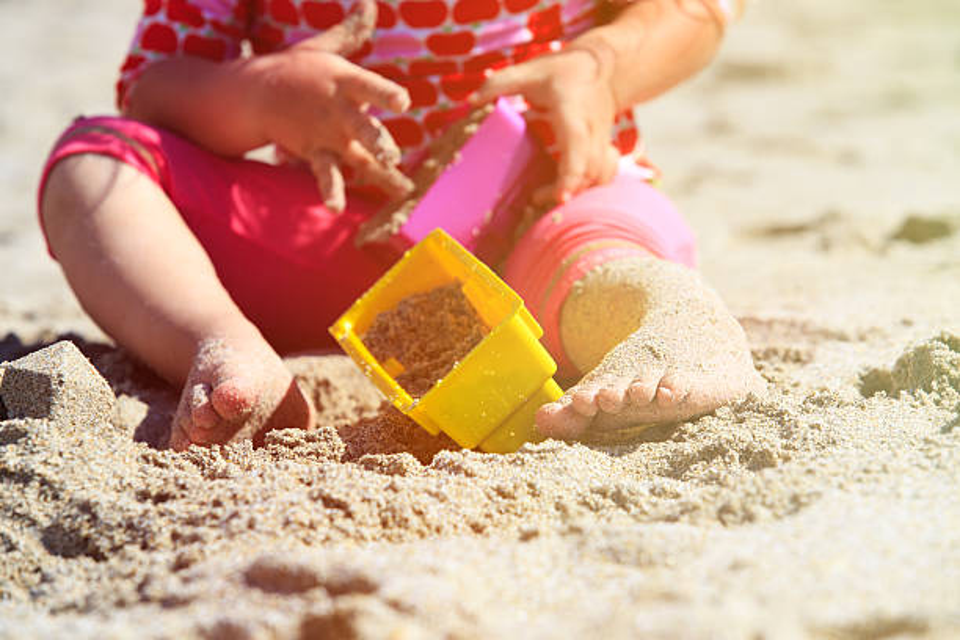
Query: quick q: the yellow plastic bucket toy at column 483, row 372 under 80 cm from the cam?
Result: Yep.
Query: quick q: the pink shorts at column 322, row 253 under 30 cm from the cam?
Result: Nope.
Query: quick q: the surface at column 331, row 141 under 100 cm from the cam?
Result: Yep.
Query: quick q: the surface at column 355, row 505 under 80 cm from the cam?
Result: Yep.
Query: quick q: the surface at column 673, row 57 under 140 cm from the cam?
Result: Yep.
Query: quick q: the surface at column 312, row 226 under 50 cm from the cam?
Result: Nope.
